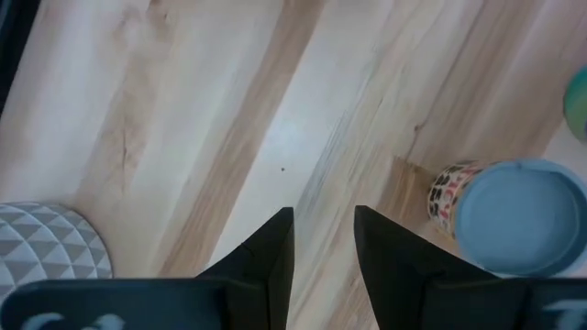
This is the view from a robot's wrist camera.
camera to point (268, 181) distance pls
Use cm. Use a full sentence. In this image, the depth of point (268, 181) is roughly 22.6 cm.
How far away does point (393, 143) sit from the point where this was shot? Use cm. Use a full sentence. Relative to the camera, point (393, 143) sits at a depth of 21.0 cm.
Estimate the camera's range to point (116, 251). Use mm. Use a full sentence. Point (116, 251) sits 250 mm from the camera.
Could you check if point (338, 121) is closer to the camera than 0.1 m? nope
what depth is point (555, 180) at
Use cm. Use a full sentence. In camera coordinates, point (555, 180) has a depth of 14.6 cm.
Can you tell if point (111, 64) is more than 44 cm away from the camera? nope
